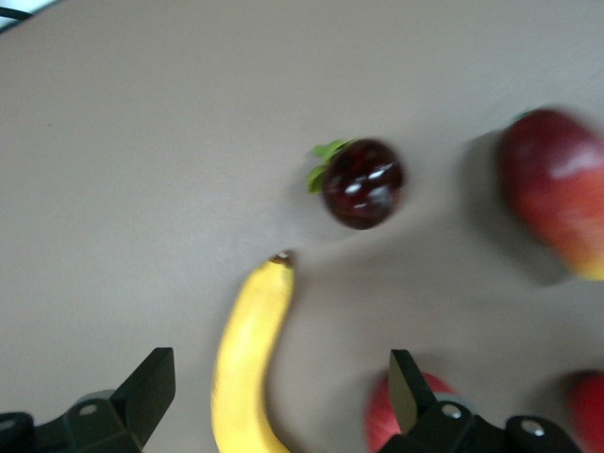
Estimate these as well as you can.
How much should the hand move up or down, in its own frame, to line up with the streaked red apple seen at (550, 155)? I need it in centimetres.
10.3 cm up
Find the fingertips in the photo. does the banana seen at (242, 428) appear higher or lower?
lower
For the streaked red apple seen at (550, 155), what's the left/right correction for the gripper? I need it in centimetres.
16.0 cm right
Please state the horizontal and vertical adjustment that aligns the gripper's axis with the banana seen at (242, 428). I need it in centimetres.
3.5 cm left, then 8.7 cm down
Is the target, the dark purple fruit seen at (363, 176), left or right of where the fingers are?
right
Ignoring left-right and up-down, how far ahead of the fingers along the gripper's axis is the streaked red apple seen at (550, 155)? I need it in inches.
approximately 2.6 in
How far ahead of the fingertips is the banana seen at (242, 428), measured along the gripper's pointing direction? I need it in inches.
approximately 3.4 in
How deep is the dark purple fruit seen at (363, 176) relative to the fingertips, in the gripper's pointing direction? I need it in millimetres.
approximately 81 mm
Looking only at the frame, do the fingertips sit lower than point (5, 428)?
no
